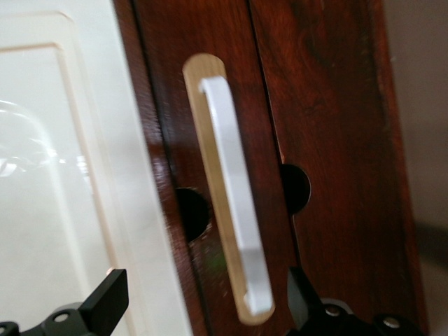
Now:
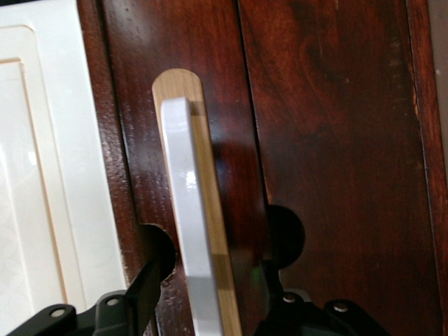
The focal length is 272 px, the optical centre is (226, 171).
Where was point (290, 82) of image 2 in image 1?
[292, 66]
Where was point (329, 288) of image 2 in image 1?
[329, 225]
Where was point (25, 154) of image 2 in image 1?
[65, 132]
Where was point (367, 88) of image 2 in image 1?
[347, 70]
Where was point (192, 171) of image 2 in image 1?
[235, 133]
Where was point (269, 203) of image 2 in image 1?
[283, 162]
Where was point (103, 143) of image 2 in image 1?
[142, 119]
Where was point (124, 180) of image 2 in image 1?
[163, 150]
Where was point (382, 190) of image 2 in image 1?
[362, 147]
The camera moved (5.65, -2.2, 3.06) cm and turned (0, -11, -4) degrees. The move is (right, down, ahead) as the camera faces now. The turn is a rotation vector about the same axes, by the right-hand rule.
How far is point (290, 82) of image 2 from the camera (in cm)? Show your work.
In image 1: (292, 66)
Lens distortion: small
Without the rotation = (292, 66) rotated by (0, 11, 4) degrees = (359, 66)
Shift in x = 359 - 290 = 69 px
Pixels from centre = 359 - 226 = 133 px
Depth = (focal length × move right - pixels from centre × move ahead) / shift = (272 × 5.65 - 133 × 3.06) / 69 = (1536.8 - 406.98) / 69 = 1129.82 / 69 = 16.4 cm
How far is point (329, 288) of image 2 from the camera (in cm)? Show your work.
In image 1: (329, 225)
Lens distortion: small
Without the rotation = (329, 225) rotated by (0, 11, 4) degrees = (390, 240)
Shift in x = 390 - 329 = 61 px
Pixels from centre = 390 - 226 = 164 px
Depth = (focal length × move right - pixels from centre × move ahead) / shift = (272 × 5.65 - 164 × 3.06) / 61 = (1536.8 - 501.84) / 61 = 1034.96 / 61 = 17.0 cm
